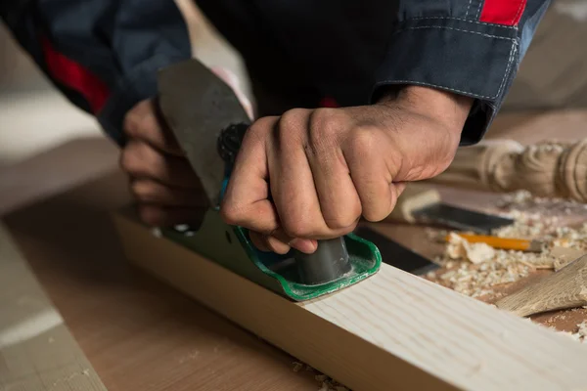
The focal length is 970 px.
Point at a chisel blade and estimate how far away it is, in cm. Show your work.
Pixel: (461, 218)
Endpoints: (413, 212), (512, 223)
Span in the image = √((512 − 413)² + (223 − 212)²) = 100 px
Actual span ≈ 8.7 cm
Depth = focal length × actual span / span in the image = 970 × 8.7 / 100 = 84.4 cm
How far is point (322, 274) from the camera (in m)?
0.677
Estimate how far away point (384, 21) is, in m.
1.014
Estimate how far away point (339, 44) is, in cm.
106.1
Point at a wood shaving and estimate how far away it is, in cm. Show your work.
Pixel: (468, 249)
Endpoints: (448, 244), (493, 256)
Span in the image = √((493 − 448)² + (256 − 244)²) = 47 px
Actual span ≈ 3.7 cm
Depth = focal length × actual span / span in the image = 970 × 3.7 / 47 = 76.4 cm
